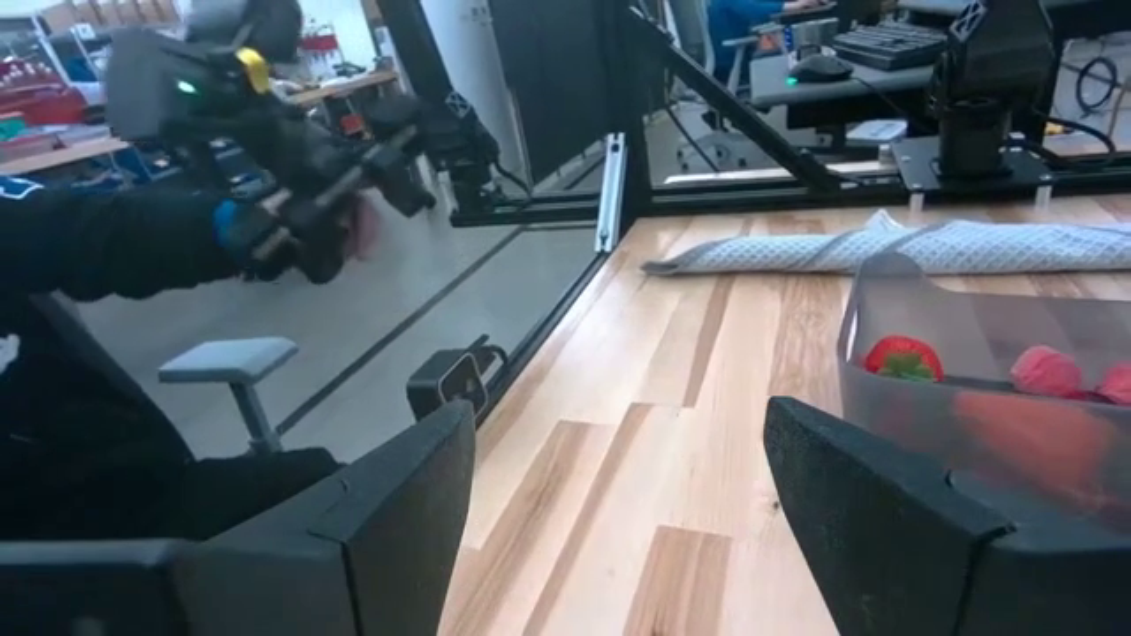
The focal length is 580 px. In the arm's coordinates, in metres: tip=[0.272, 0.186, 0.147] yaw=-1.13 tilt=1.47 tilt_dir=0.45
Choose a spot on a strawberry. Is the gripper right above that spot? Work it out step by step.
Strawberry: pixel (902, 359)
Going straight down, the gripper lands: below the image
Offset right in the image ≈ 0.162 m
Offset up in the image ≈ 0.187 m
Image right, in the arm's axes = (cos(yaw), sin(yaw)) = (cos(-1.13), sin(-1.13)) = (0.427, -0.904)
Image up, in the arm's axes = (-sin(yaw), cos(yaw)) = (0.904, 0.427)
Move = offset right × image right + offset up × image up = 0.162 × (0.427, -0.904) + 0.187 × (0.904, 0.427) = (0.238, -0.067) m
New position = tip + move = (0.272, 0.186) + (0.238, -0.067) = (0.510, 0.119) m
Length of the move = √(0.238² + (-0.067)²) = 0.247 m
Lined up (within 0.02 m)? 0.247 ≥ 0.02, so no
